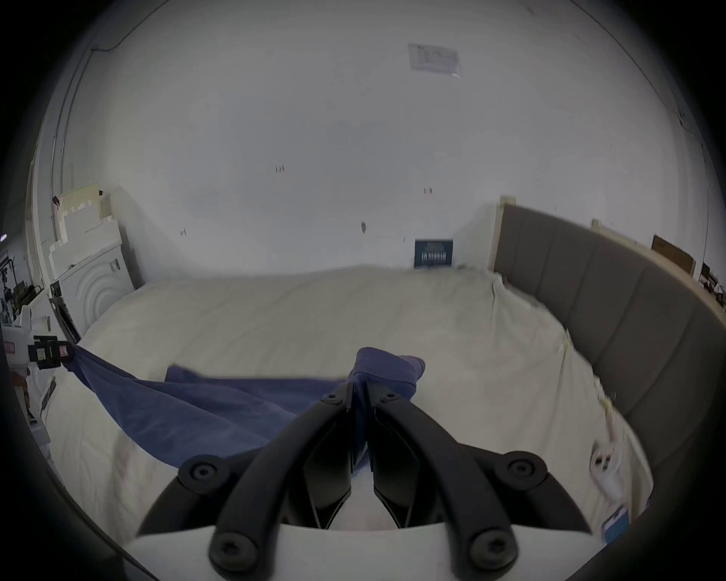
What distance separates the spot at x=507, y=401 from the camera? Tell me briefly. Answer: Depth: 29.9 centimeters.
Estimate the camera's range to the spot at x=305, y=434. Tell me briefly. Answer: I'd estimate 6.1 centimeters.
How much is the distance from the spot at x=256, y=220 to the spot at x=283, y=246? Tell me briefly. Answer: Close to 18.1 centimeters.
